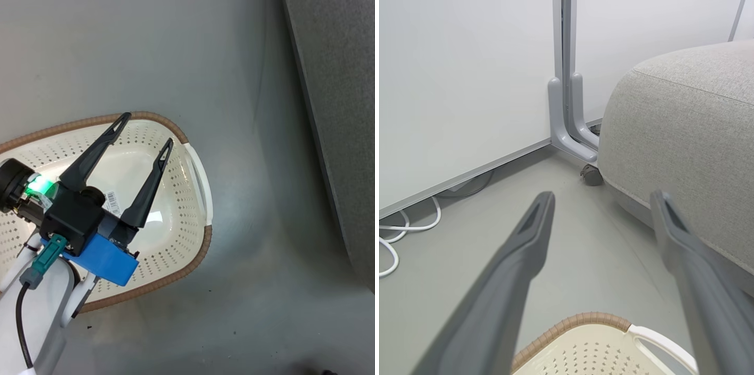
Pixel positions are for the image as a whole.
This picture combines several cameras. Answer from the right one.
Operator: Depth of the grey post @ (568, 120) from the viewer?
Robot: 76.2 centimetres
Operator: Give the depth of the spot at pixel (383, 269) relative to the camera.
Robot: 52.6 centimetres
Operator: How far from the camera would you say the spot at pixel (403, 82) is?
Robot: 45.6 centimetres
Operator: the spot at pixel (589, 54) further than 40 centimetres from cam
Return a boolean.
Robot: true
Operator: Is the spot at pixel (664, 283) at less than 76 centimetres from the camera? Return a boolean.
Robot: true
